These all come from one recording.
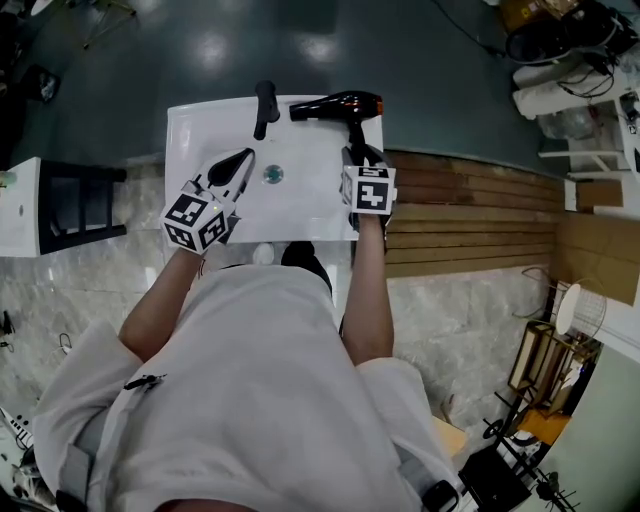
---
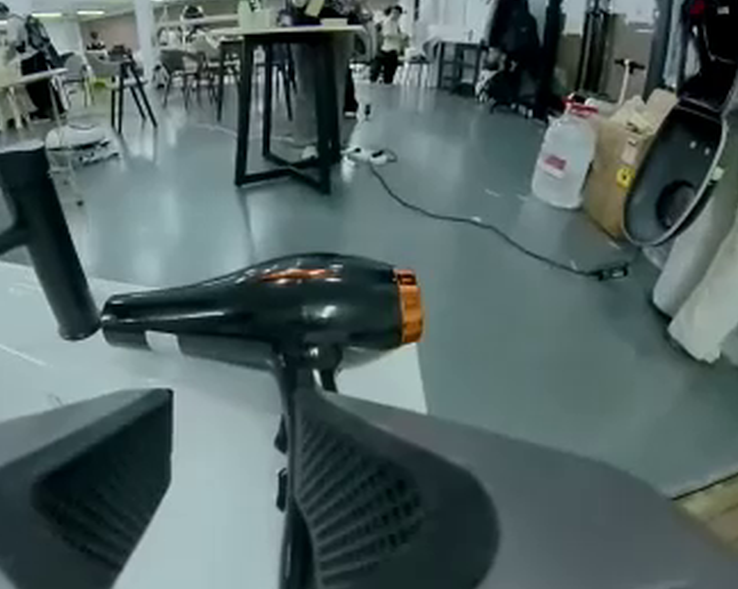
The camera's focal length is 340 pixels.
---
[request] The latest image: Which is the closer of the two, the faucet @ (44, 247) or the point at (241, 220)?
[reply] faucet @ (44, 247)
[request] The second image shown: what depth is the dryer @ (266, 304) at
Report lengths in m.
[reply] 0.22
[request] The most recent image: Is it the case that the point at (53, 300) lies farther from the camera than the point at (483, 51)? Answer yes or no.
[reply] No
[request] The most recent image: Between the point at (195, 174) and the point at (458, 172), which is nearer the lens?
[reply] point at (195, 174)
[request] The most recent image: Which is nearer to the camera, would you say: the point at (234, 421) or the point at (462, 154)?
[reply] point at (234, 421)
